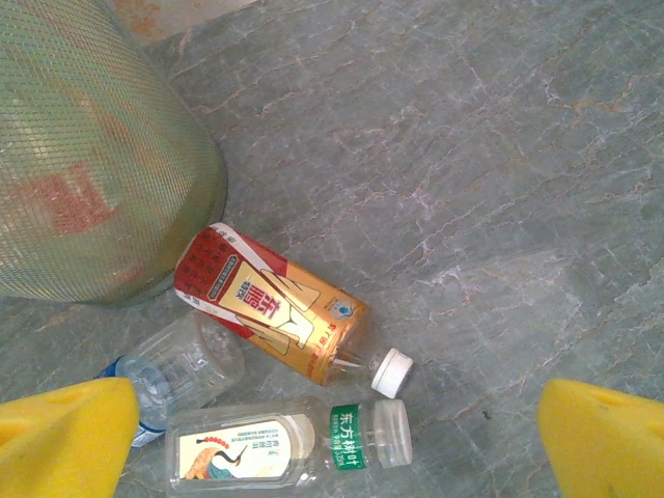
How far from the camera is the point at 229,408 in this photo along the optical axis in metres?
0.28

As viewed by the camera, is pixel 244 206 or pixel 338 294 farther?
pixel 244 206

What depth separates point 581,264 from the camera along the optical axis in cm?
29.6

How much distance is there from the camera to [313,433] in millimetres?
259

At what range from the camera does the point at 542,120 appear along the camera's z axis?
0.34 m

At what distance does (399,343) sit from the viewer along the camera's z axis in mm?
310

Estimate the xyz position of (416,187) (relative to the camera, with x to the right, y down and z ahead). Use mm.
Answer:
(69, -50, 346)

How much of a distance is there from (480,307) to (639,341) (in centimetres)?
10.4

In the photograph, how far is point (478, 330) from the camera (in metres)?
0.30

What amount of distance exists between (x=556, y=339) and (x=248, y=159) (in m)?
0.31

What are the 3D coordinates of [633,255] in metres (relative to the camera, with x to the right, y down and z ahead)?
(0.215, 0.007, 0.290)

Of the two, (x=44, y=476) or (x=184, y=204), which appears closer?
(x=44, y=476)

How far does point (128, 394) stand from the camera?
90 mm

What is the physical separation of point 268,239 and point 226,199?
0.06m

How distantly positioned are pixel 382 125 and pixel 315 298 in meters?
0.18

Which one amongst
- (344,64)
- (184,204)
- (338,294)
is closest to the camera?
(338,294)

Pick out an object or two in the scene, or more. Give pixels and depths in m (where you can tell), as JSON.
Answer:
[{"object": "bin", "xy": [93, 176], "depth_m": 0.239}, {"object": "green neck band", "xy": [348, 438]}]

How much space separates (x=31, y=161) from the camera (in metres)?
0.20
